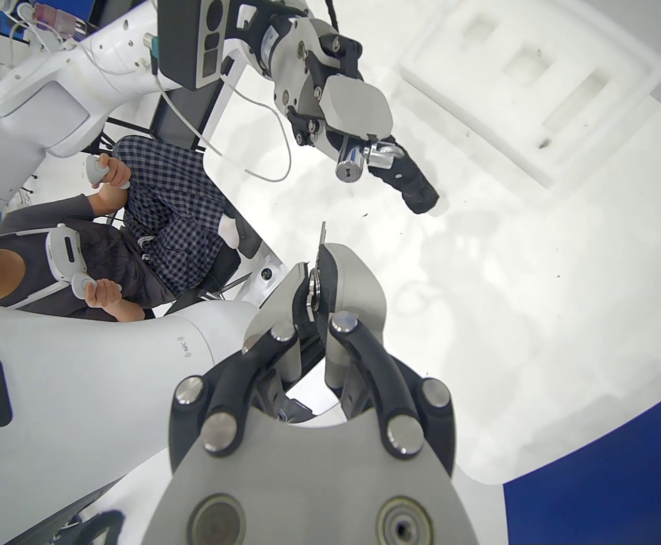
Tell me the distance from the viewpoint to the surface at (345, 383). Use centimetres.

The camera is 8.7 cm from the surface at (345, 383).

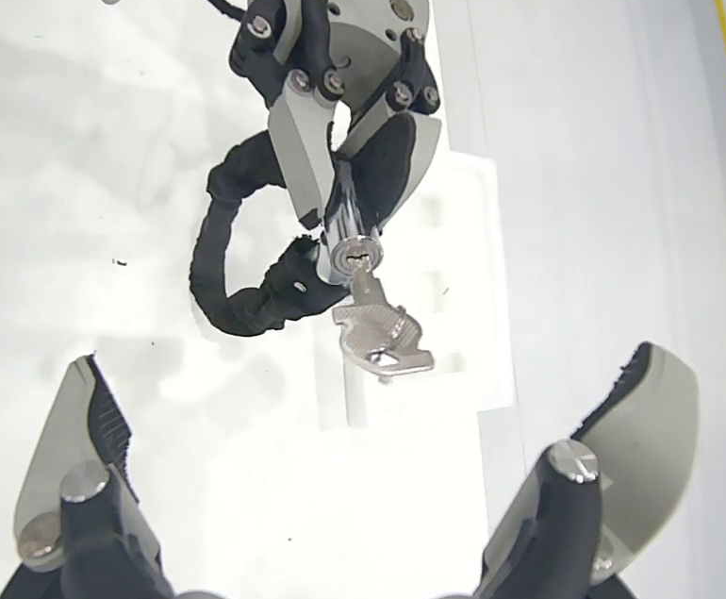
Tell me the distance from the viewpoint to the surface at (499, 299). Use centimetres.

The camera is 55.9 cm from the surface at (499, 299).

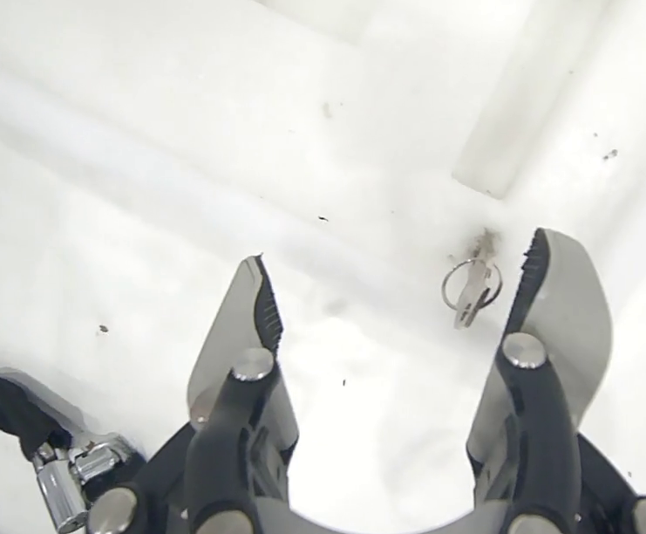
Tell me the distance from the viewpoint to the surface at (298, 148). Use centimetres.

The camera is 16.0 cm from the surface at (298, 148).

